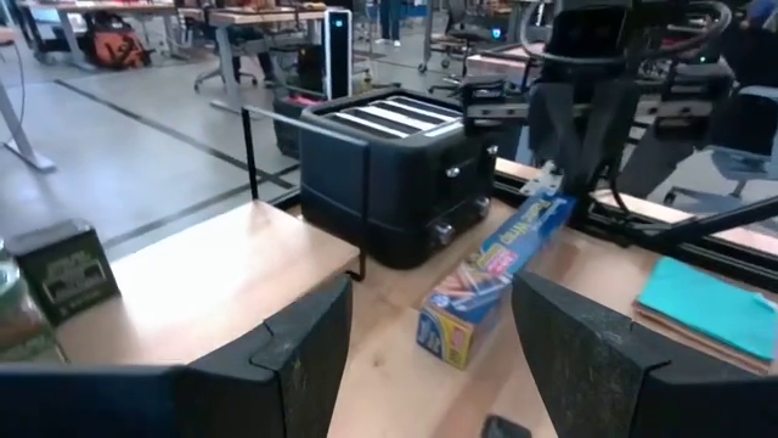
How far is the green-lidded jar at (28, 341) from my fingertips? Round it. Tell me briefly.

30 cm in a straight line.

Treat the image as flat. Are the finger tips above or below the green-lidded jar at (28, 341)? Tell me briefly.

In the image, the finger tips are above the green-lidded jar at (28, 341).

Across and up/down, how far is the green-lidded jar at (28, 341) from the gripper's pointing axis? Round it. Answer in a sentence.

It's 25 cm to the left and 11 cm down in the gripper's frame.

